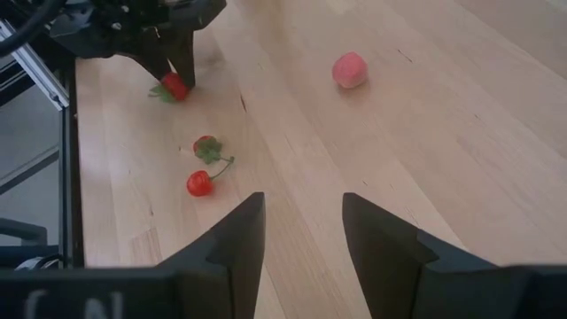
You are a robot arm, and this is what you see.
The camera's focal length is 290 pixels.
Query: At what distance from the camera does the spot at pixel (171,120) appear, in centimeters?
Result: 35 cm
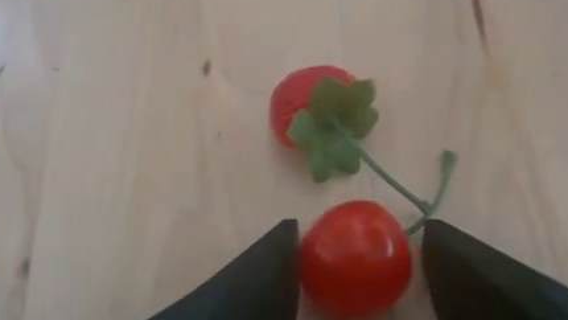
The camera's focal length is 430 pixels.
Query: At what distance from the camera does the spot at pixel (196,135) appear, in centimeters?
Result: 13 cm
